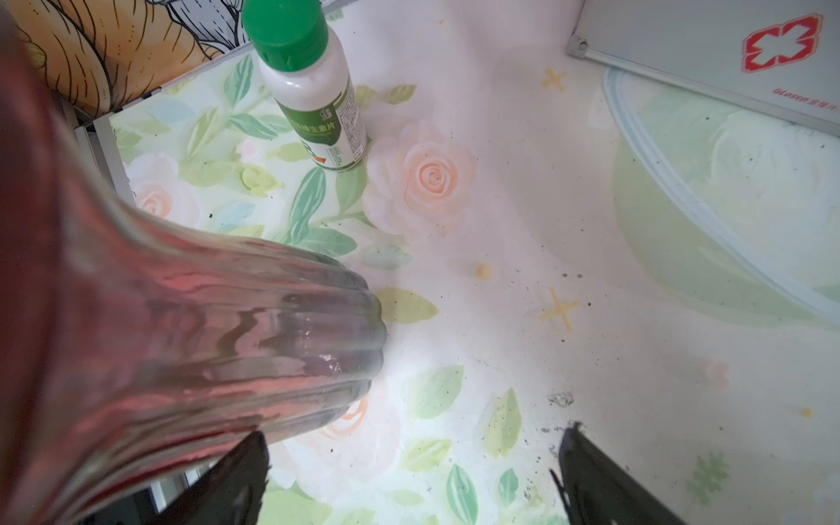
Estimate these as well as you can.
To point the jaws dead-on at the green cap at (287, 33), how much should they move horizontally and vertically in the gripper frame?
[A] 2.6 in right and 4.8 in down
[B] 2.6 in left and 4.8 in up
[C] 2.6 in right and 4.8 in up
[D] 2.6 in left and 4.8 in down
B
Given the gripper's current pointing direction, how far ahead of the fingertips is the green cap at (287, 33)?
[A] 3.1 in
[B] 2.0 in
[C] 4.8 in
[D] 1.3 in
C
